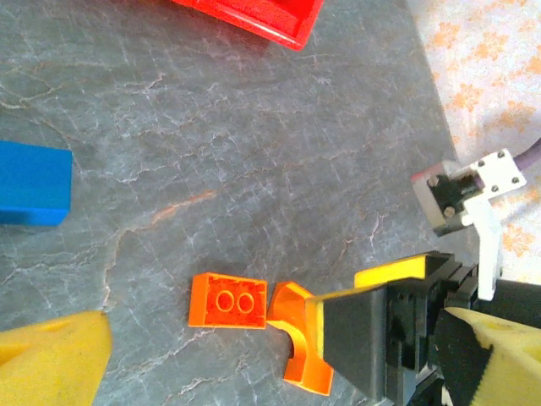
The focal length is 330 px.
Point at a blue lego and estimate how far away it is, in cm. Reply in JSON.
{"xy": [34, 183], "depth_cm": 15.2}
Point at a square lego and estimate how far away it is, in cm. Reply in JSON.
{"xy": [230, 302], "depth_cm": 21.4}
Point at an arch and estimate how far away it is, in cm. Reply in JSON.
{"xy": [297, 337], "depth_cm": 25.0}
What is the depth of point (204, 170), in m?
0.252
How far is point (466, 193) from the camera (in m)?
0.176
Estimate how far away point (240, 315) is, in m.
0.216
